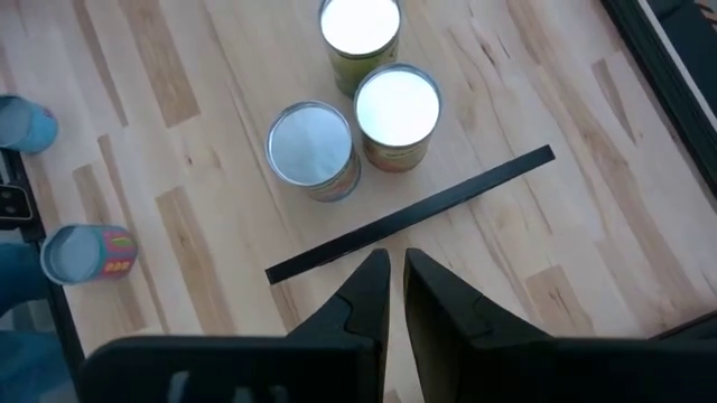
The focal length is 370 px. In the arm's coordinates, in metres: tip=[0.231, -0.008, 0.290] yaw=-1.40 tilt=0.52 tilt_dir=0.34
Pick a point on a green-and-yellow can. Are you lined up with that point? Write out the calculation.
Green-and-yellow can: at (360, 22)
Going straight down, the gripper lands at: (399, 261)
Offset right in the picture ≈ -0.030 m
Offset up in the picture ≈ 0.191 m
Picture right, in the arm's axes = (cos(yaw), sin(yaw)) = (cos(-1.40), sin(-1.40)) = (0.170, -0.985)
Picture up, in the arm's axes = (-sin(yaw), cos(yaw)) = (0.985, 0.170)
Move = offset right × picture right + offset up × picture up = -0.030 × (0.170, -0.985) + 0.191 × (0.985, 0.170) = (0.183, 0.062) m
Goal = tip + move = (0.231, -0.008) + (0.183, 0.062) = (0.414, 0.054) m
Distance to move = √(0.183² + 0.062²) = 0.193 m
Lined up (within 0.02 m)? 0.193 ≥ 0.02, so no
